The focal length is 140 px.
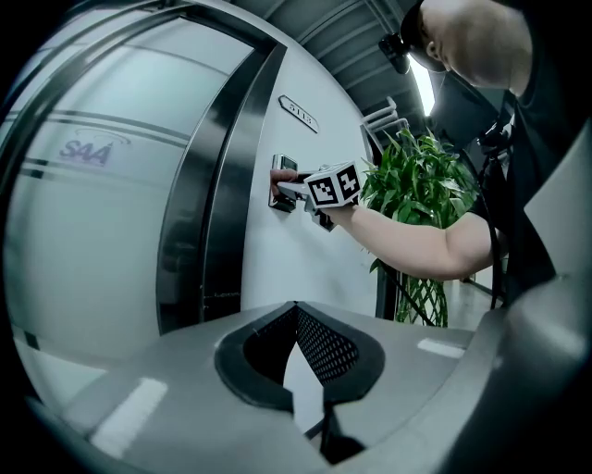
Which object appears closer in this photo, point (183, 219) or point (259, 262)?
point (183, 219)

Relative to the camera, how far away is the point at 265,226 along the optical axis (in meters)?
0.390

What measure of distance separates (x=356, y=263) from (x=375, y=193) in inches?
15.53

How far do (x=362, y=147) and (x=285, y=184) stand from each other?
1.285m

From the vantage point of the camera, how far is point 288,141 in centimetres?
48.9

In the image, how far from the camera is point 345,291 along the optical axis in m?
0.646

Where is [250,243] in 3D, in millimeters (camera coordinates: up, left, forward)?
(-19, 122, 355)

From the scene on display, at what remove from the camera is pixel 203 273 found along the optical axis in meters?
0.243

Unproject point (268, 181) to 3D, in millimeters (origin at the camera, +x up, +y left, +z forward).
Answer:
(167, 87, 414)

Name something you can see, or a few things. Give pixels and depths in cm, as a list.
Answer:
- leafy green plant (421, 176): 48.7 cm

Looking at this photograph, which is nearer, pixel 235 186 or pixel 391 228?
pixel 391 228

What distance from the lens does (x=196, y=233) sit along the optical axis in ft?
0.941

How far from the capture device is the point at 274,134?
44.6cm

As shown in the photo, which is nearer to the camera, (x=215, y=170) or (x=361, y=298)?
(x=215, y=170)

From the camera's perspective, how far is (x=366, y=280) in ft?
2.774

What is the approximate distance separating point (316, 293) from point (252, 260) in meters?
0.288

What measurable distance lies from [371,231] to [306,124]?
63.7 centimetres

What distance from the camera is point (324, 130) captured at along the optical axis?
27.41 inches
